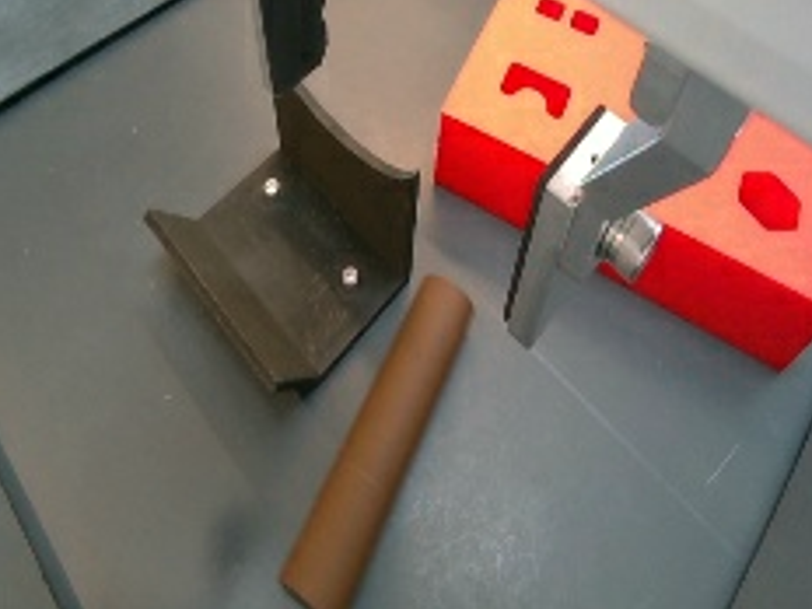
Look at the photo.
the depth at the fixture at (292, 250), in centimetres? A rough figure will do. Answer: 34 centimetres, roughly.
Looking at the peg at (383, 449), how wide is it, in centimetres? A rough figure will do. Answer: It measures about 3 centimetres.
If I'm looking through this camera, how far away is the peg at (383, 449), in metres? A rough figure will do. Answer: Roughly 0.27 metres.
